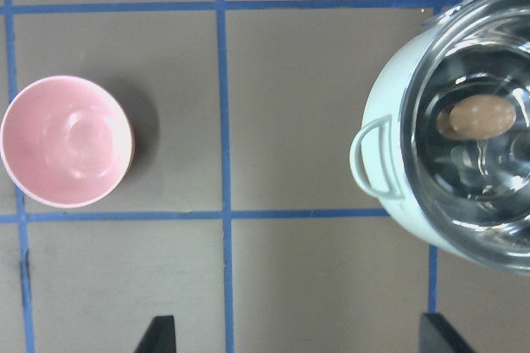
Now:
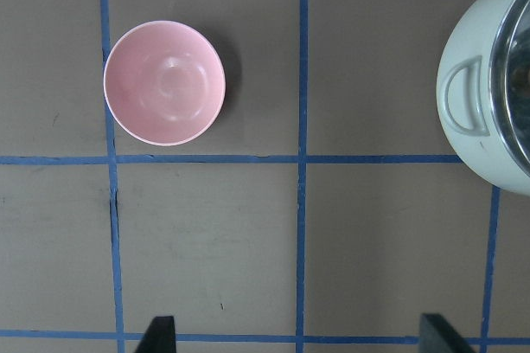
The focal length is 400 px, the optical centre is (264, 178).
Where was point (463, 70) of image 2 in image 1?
[375, 129]
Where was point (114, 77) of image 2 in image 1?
[14, 134]
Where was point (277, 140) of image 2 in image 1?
[199, 195]
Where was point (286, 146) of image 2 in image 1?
[209, 201]
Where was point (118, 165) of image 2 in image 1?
[28, 224]
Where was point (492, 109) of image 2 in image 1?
[404, 172]
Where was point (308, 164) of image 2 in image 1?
[233, 220]
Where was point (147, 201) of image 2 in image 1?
[61, 262]
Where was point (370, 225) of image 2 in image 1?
[301, 283]
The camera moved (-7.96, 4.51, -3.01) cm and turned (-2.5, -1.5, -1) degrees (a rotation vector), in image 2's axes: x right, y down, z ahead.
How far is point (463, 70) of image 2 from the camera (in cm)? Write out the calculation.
Same point in image 1: (375, 129)
Lens distortion: small
With the camera's turn undone = (375, 129) rotated by (2.5, 1.5, 1) degrees = (388, 113)
Disparity in x = 388 - 463 = -75 px
Pixels from centre = 388 - 264 = 124 px
Depth = (focal length * move right - pixels from centre * move ahead) / disparity = (400 * (-7.96) - 124 * (-3.01)) / (-75) = (-3184 - (-373.24)) / (-75) = -2810.76 / (-75) = 37.5 cm
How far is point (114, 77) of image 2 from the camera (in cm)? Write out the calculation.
Same point in image 1: (14, 134)
Lens distortion: small
With the camera's turn undone = (14, 134) rotated by (2.5, 1.5, 1) degrees = (28, 113)
Disparity in x = 28 - 114 = -86 px
Pixels from centre = 28 - 264 = -236 px
Depth = (focal length * move right - pixels from centre * move ahead) / disparity = (400 * (-7.96) - (-236) * (-3.01)) / (-86) = (-3184 - 710.36) / (-86) = -3894.36 / (-86) = 45.3 cm
